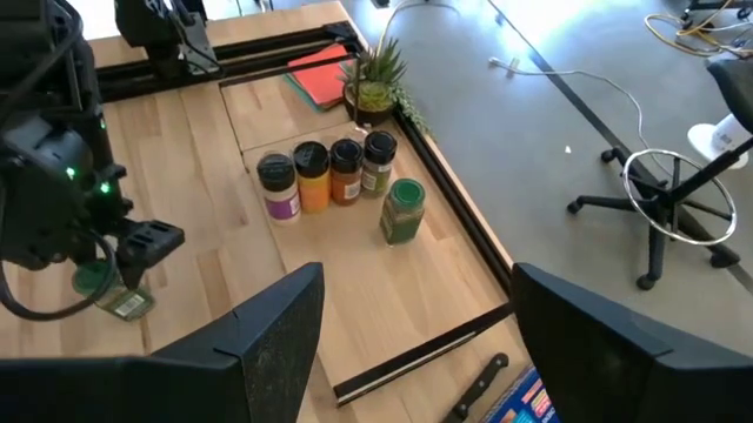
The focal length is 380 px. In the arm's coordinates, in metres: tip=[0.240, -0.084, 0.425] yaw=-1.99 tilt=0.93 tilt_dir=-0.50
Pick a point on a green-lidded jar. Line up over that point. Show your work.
Green-lidded jar: at (401, 210)
Going straight down, the gripper lands at: (353, 410)
Offset right in the picture: about 0.043 m
Offset up in the picture: about 0.212 m
Picture right, in the arm's axes = (cos(yaw), sin(yaw)) = (cos(-1.99), sin(-1.99)) = (-0.407, -0.913)
Picture up, in the arm's axes = (-sin(yaw), cos(yaw)) = (0.913, -0.407)
Move = offset right * picture right + offset up * picture up = 0.043 * (-0.407, -0.913) + 0.212 * (0.913, -0.407) = (0.176, -0.126) m
Goal = tip + move = (0.240, -0.084) + (0.176, -0.126) = (0.416, -0.210) m
Length of the move = sqrt(0.176^2 + (-0.126)^2) = 0.216 m
Lined up before moving (within 0.02 m)? 0.216 >= 0.02, so no
